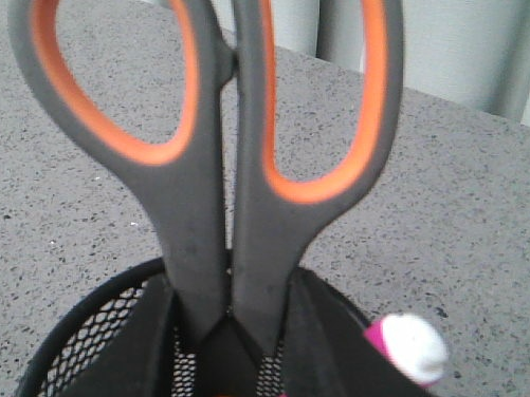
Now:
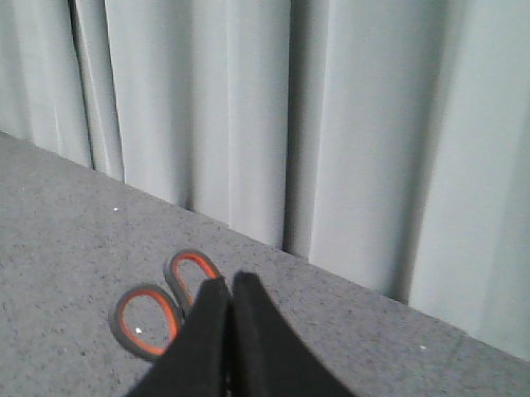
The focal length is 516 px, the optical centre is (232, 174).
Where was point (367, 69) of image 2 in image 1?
out of view
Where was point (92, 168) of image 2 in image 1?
out of view
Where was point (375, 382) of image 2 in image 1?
[490, 244]
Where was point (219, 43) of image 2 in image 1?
out of view
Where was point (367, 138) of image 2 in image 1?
out of view
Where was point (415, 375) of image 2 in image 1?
out of view
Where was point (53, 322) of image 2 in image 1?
out of view
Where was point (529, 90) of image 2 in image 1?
out of view
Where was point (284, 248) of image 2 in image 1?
[319, 58]
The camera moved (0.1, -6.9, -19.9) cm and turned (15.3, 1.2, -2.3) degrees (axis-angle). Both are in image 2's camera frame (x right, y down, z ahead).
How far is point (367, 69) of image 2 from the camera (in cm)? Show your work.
Match in image 1: out of view, so can't triangulate
Estimated depth ≈ 47.1 cm
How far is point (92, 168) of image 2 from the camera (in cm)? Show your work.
Match in image 1: out of view, so can't triangulate
Estimated depth ≈ 80.2 cm
